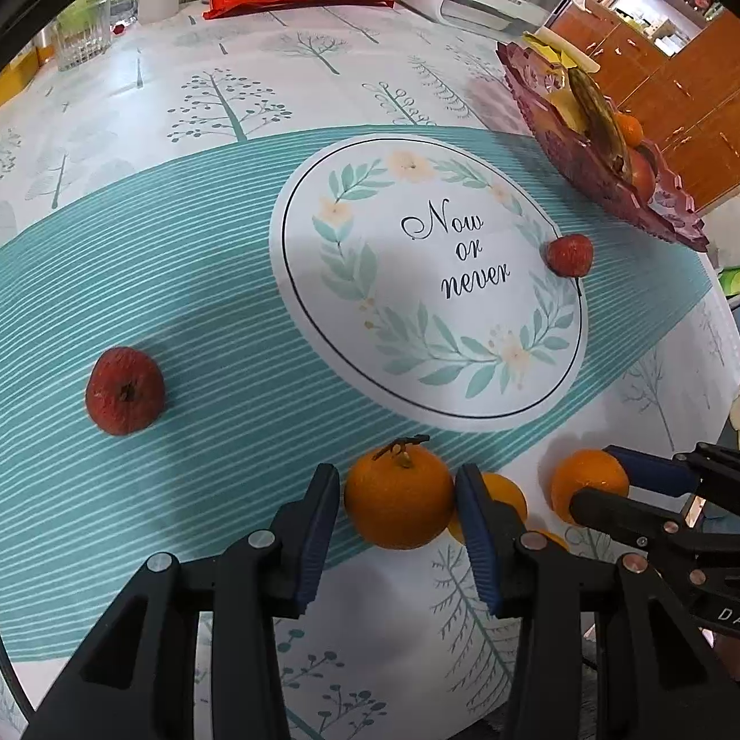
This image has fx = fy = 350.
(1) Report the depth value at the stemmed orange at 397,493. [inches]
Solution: 4.2 in
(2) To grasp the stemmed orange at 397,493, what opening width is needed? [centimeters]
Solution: 3.7 cm
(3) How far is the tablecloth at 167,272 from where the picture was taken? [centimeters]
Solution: 13.0 cm
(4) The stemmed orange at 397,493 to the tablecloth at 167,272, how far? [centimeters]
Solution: 13.6 cm
